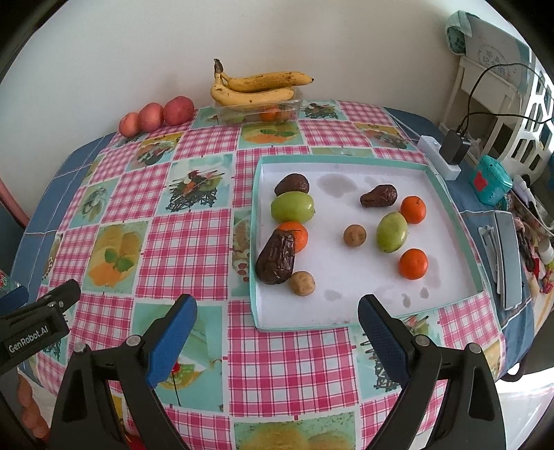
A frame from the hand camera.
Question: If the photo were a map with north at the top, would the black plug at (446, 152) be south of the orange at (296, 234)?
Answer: no

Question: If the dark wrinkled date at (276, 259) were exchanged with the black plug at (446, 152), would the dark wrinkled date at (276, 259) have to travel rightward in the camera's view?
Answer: yes

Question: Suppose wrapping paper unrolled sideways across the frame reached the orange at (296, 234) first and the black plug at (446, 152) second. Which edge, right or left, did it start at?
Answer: left

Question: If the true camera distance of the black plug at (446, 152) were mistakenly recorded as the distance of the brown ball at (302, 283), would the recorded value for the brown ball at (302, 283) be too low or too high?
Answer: too high

